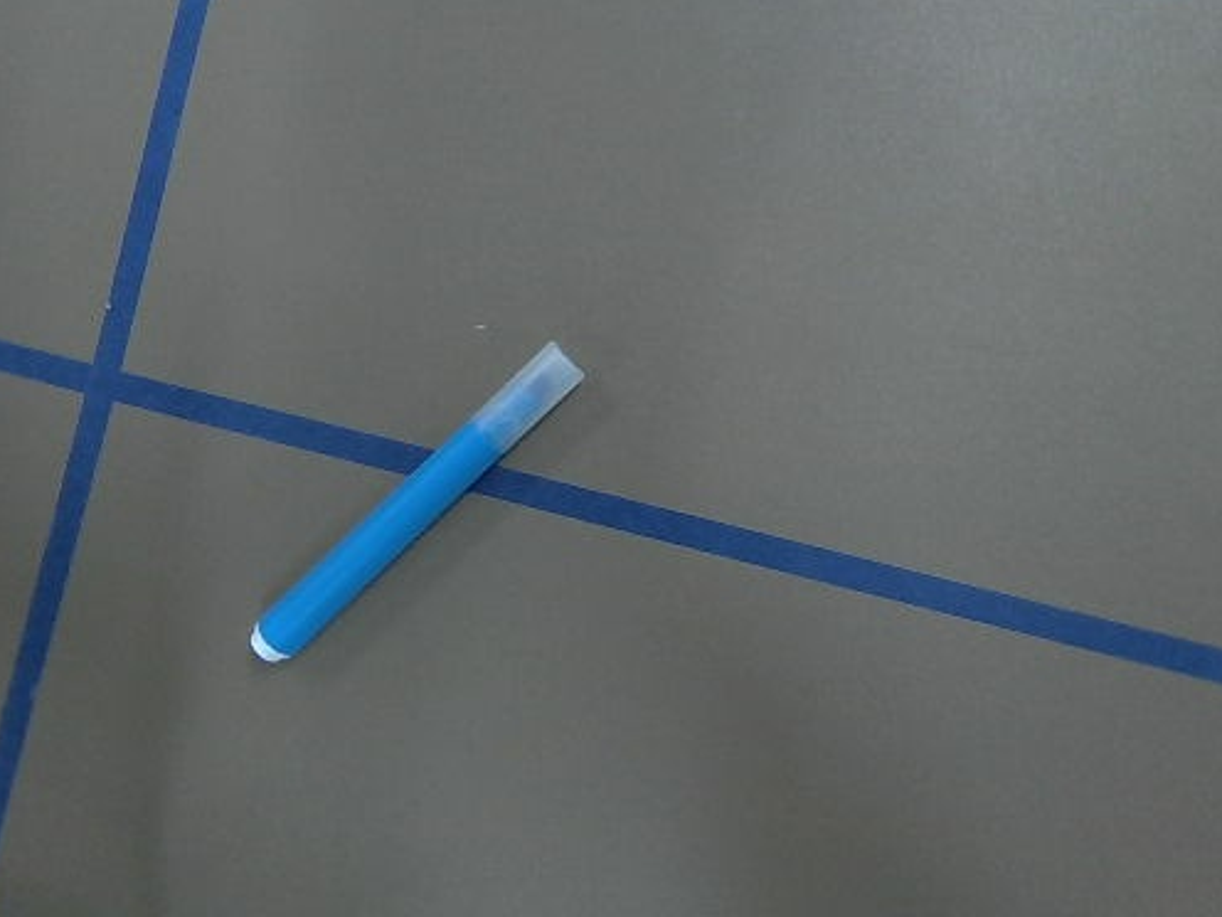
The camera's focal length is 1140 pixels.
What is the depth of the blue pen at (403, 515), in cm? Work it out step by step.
Physical size ≈ 13.2 cm
Endpoints: (258, 655), (567, 358)
Apparent size = √((567 − 258)² + (655 − 358)²) = 429 px
Depth = focal length × physical size ÷ apparent size = 1140 × 13.2 ÷ 429 = 35.1 cm
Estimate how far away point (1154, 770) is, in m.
0.333
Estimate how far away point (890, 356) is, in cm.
34.9
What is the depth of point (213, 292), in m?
0.372
